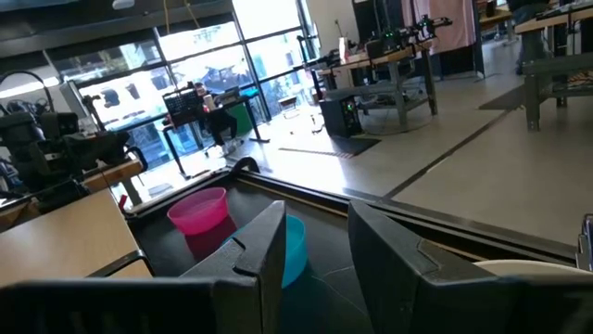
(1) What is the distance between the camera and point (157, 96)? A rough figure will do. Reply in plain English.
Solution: Estimated at 3.8 m.
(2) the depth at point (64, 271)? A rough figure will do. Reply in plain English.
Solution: The camera is 0.2 m from point (64, 271).
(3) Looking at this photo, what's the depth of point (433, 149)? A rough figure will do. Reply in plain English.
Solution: About 2.3 m.
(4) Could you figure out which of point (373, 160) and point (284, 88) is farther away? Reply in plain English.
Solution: That's point (284, 88).
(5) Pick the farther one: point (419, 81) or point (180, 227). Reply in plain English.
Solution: Point (419, 81) sits farther back.
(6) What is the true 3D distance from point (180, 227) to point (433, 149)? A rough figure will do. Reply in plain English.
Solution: ~2.2 m
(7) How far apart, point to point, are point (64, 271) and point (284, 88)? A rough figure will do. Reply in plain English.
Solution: Approximately 4.3 m.
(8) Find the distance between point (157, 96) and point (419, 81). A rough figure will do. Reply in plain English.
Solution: They're about 3.2 m apart.
